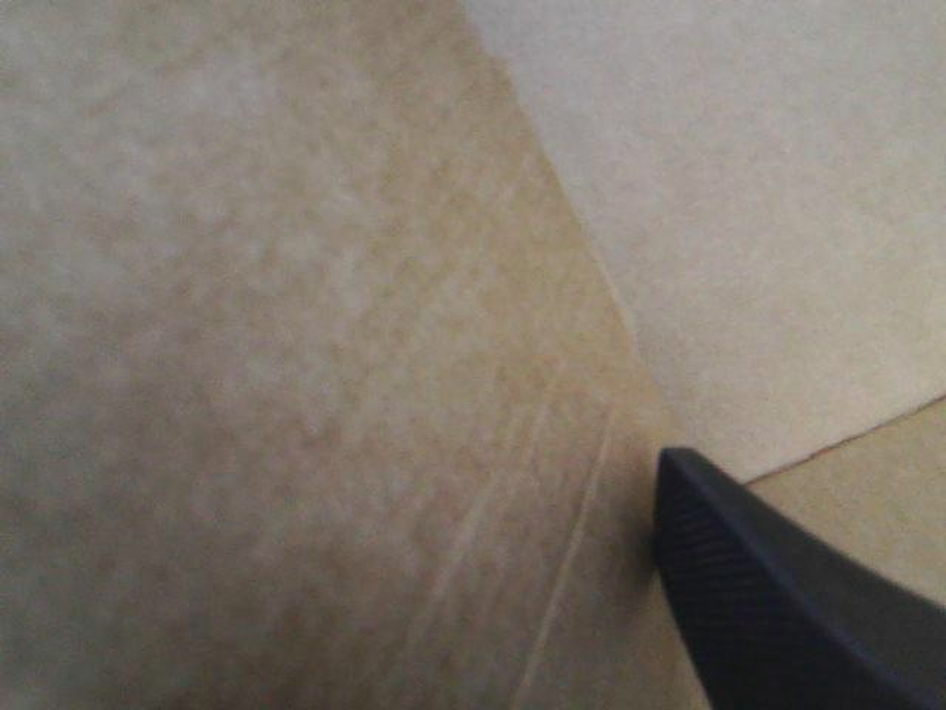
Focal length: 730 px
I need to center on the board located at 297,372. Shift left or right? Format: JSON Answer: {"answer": "left"}
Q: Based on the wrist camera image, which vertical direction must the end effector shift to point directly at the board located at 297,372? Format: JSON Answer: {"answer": "up"}
